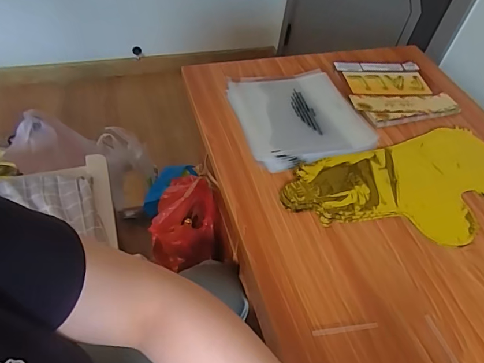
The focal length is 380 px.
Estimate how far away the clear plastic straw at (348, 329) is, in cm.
44.0
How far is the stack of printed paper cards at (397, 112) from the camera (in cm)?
71.2
